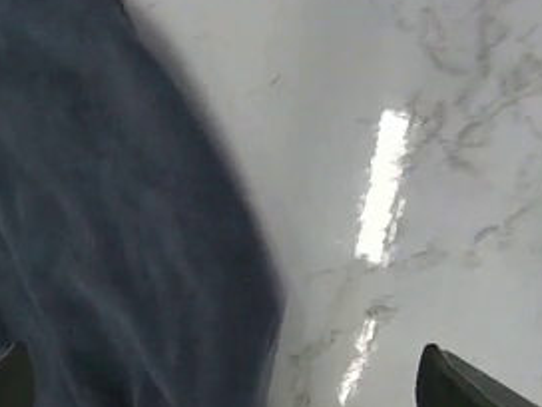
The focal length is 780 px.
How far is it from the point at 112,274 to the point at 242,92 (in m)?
0.094

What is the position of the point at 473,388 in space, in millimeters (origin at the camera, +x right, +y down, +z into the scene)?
(32, 29, 122)

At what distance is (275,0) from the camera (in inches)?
11.29

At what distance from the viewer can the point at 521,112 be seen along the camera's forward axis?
0.820 feet

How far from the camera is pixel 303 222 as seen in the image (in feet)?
0.949

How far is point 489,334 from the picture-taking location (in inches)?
10.25

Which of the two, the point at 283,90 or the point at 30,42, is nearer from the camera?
the point at 283,90

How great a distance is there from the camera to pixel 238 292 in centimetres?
29.3

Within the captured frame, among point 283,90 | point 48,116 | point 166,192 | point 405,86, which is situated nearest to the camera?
point 405,86

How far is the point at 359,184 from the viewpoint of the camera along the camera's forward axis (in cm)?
27.7

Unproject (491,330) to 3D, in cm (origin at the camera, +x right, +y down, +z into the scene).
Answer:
(7.3, 4.2, 26.0)

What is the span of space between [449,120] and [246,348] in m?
0.108

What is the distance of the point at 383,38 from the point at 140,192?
0.378 feet

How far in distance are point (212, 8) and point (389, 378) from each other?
15.2 cm

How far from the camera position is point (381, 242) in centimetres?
27.6

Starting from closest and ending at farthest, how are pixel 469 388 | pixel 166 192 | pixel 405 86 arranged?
pixel 469 388
pixel 405 86
pixel 166 192

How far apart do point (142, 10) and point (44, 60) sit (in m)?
0.053

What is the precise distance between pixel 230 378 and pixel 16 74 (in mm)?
166

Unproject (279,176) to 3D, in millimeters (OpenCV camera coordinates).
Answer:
(3, -10, 292)

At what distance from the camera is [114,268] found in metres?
0.324

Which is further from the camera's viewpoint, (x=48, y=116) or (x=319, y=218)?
(x=48, y=116)

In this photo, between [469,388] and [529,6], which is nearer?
[469,388]

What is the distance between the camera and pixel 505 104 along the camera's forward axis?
25.2cm
